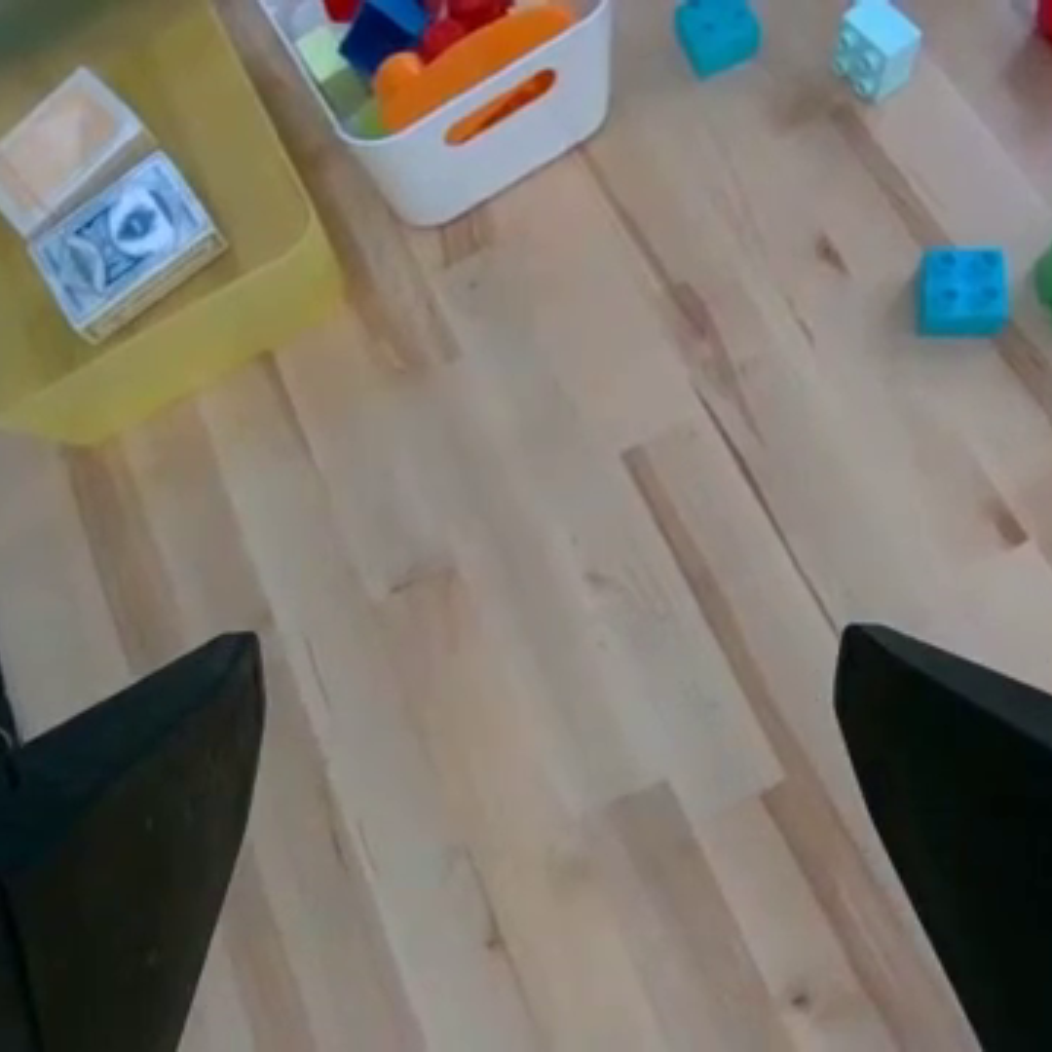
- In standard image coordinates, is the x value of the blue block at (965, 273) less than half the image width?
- no
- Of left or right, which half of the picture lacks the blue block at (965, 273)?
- left
